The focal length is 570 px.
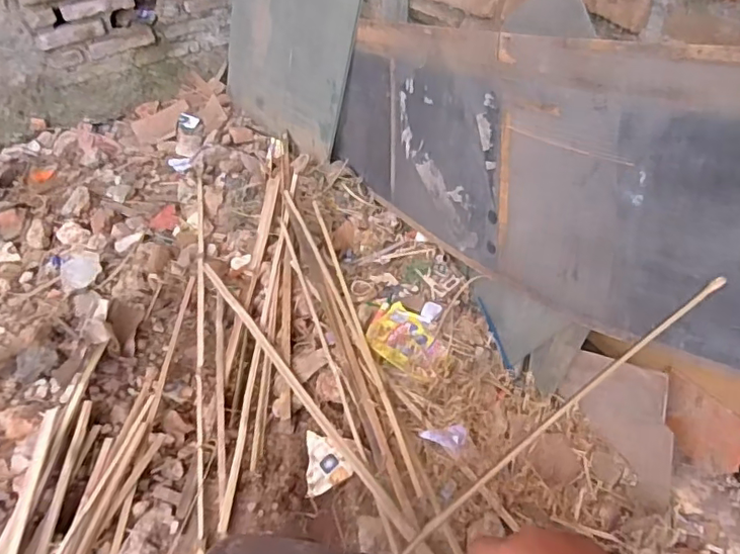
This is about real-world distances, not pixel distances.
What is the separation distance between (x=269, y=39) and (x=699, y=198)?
1.352m

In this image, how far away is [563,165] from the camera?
808mm

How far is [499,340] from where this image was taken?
1.080 metres

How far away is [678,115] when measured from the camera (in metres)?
0.644

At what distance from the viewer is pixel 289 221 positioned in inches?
53.95

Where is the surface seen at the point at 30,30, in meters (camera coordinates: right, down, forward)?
(-1.018, -0.746, 1.685)

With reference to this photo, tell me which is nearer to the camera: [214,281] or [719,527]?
[719,527]

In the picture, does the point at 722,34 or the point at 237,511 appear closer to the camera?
the point at 722,34

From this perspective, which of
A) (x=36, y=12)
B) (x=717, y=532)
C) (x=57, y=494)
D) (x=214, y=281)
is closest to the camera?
(x=717, y=532)

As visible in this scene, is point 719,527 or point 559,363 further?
point 559,363

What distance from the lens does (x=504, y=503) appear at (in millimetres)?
887

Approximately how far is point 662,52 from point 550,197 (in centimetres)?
27.0

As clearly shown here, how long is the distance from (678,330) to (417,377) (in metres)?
0.437

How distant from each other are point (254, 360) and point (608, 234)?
688 mm

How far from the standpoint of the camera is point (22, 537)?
34.80 inches

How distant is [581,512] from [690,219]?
0.462m

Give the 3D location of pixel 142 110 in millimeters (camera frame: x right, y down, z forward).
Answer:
(-773, -572, 1917)

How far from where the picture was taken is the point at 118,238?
1459 millimetres

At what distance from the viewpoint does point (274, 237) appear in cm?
138.8

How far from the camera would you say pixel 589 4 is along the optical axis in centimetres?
86.3

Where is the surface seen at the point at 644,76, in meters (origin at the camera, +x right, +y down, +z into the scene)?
(0.331, -0.243, 0.658)

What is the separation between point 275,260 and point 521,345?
580 mm

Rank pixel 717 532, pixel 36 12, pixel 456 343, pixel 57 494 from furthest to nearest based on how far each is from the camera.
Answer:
pixel 36 12 > pixel 456 343 > pixel 57 494 > pixel 717 532
